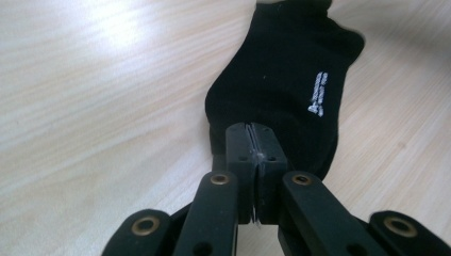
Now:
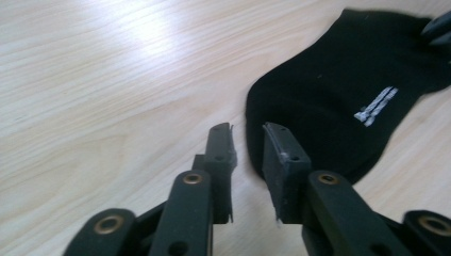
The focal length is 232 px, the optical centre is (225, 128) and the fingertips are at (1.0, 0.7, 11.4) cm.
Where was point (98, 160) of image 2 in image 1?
[62, 208]
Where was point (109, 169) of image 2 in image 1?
[76, 219]
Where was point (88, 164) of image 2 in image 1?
[50, 215]
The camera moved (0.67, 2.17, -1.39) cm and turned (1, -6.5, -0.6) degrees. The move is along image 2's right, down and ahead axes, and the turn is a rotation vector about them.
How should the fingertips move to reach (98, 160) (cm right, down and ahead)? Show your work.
Match in image 1: (62, 208)
Lens distortion: small
With the camera's turn undone = (62, 208) rotated by (-1, 6.5, 0.6) degrees = (97, 205)
Shift in y = 205 - 160 = 45 px
Pixels from centre = 205 - 128 = 77 px
Depth = (focal length · move down - pixels from centre · move ahead) / shift = (232 · 2.17 - 77 · (-1.39)) / 45 = (503.44 - (-107.03)) / 45 = 610.47 / 45 = 13.6 cm
Right of the camera = (x - centre x) · depth / focal length = (98 - 225) · 13.6 / 232 = -7.4 cm
Down from the camera = (y - centre y) · depth / focal length = (160 - 128) · 13.6 / 232 = 1.9 cm
Offset = (right, down, depth) - fingertips = (-7.4, 1.9, 13.6) - (1.0, 0.7, 11.4) = (-8.4, 1.2, 2.2) cm
Between the fingers? no
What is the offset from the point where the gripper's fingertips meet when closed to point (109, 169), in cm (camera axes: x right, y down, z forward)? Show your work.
Match in image 1: (76, 219)
Lens distortion: small
With the camera's turn undone = (76, 219) rotated by (-1, 6.5, 0.6) degrees = (109, 216)
Shift in y = 216 - 169 = 47 px
Pixels from centre = 216 - 128 = 88 px
Depth = (focal length · move down - pixels from centre · move ahead) / shift = (232 · 2.17 - 88 · (-1.39)) / 47 = (503.44 - (-122.32)) / 47 = 625.76 / 47 = 13.3 cm
Right of the camera = (x - centre x) · depth / focal length = (109 - 225) · 13.3 / 232 = -6.7 cm
Down from the camera = (y - centre y) · depth / focal length = (169 - 128) · 13.3 / 232 = 2.4 cm
Offset = (right, down, depth) - fingertips = (-6.7, 2.4, 13.3) - (1.0, 0.7, 11.4) = (-7.7, 1.7, 1.9) cm
Between the fingers? no
